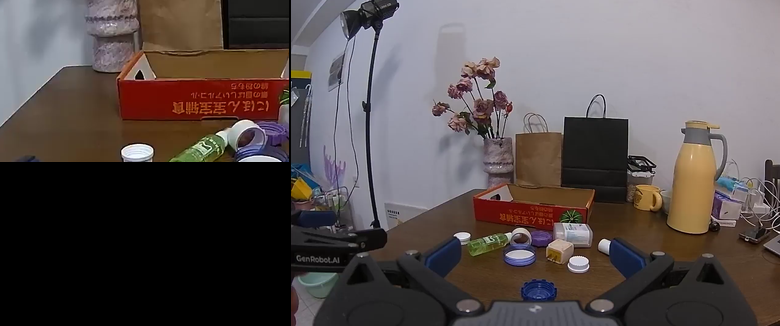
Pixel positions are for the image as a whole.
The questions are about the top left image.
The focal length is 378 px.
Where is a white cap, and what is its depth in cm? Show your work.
Pixel: (138, 156)
Opposite edges: (120, 156), (153, 156)
Apparent size = 153 - 120 = 33 px
Real size ≈ 4.1 cm
Distance = focal length × real size / apparent size = 378 × 4.1 / 33 = 47.0 cm
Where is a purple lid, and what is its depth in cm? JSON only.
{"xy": [272, 132], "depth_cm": 49.8}
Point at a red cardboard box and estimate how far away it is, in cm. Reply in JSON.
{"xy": [217, 95], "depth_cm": 58.6}
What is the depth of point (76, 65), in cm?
99.2
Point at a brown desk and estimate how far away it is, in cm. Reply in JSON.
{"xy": [74, 122], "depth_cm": 61.6}
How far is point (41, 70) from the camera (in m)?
1.050
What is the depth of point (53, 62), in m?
1.043
